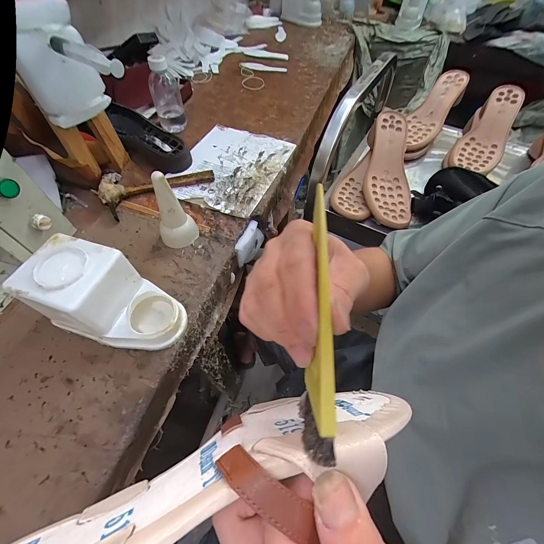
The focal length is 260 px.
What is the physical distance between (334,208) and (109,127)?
1.647ft

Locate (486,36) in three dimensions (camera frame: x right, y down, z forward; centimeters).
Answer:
(95.6, -104.7, 117.4)

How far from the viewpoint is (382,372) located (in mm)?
302

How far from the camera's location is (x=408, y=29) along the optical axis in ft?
4.236

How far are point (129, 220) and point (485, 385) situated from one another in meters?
0.605

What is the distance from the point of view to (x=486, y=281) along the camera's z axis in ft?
0.770

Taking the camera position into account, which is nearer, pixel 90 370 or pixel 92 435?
pixel 92 435

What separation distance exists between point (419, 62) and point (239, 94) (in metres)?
1.038

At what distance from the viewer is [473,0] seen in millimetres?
1282

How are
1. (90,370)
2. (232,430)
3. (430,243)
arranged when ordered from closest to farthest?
(232,430) → (430,243) → (90,370)

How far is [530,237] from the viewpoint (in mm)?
210

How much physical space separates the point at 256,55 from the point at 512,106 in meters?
0.915

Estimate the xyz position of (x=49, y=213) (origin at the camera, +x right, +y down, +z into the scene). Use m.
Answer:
(-0.397, -0.104, 0.469)

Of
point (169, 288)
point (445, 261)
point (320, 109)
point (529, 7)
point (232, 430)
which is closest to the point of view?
point (232, 430)

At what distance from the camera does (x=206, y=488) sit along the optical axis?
11.0cm

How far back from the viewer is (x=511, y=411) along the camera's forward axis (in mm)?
190

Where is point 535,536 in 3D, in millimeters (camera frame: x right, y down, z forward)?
(166, 166, 166)

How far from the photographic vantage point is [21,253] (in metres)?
0.437

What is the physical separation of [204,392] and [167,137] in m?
0.859

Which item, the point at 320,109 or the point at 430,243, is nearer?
the point at 430,243

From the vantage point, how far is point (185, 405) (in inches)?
36.95

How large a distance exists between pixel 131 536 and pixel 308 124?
0.838 meters

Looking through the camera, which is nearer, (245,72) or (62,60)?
(62,60)
